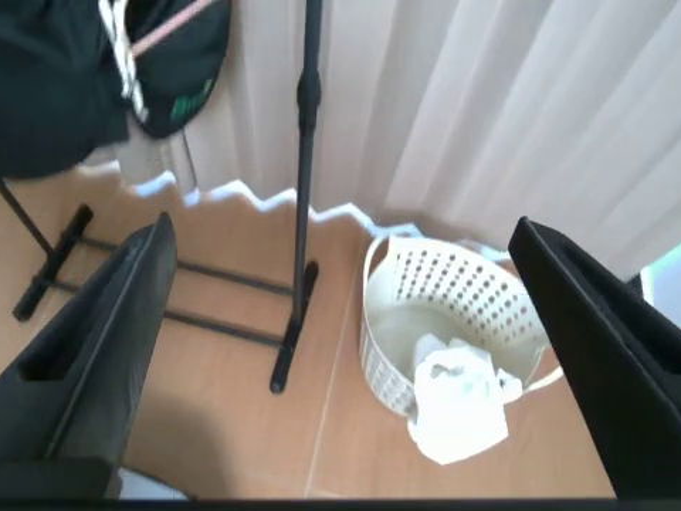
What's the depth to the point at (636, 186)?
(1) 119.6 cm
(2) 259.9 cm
1
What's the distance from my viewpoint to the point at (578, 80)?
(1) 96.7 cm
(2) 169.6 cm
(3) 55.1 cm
1
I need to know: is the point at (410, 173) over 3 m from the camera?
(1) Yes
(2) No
2
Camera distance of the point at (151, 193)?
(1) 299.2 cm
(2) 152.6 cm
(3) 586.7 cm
2
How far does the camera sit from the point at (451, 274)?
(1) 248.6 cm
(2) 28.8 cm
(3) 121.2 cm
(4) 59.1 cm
3
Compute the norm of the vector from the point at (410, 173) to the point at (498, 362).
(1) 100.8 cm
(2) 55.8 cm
2
